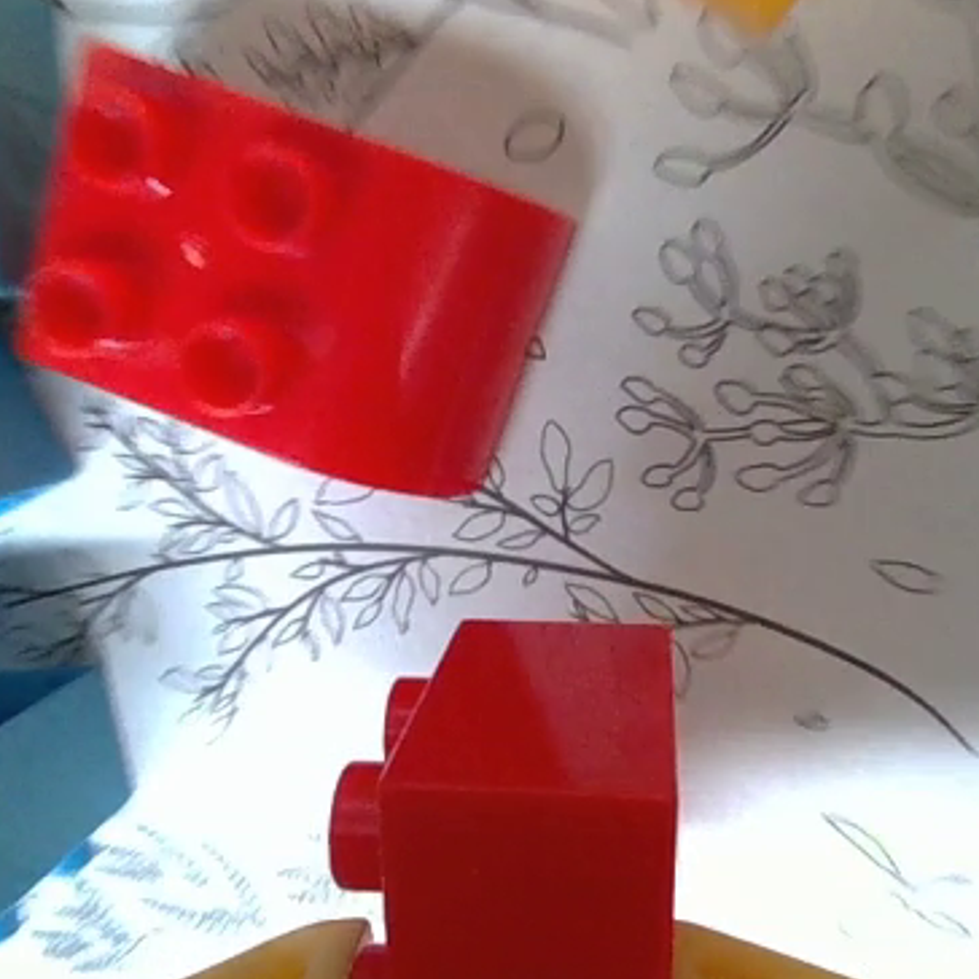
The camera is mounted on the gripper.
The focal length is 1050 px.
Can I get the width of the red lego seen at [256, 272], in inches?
1.2in

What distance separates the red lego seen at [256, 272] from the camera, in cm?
10.0cm

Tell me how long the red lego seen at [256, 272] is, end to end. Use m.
0.050m

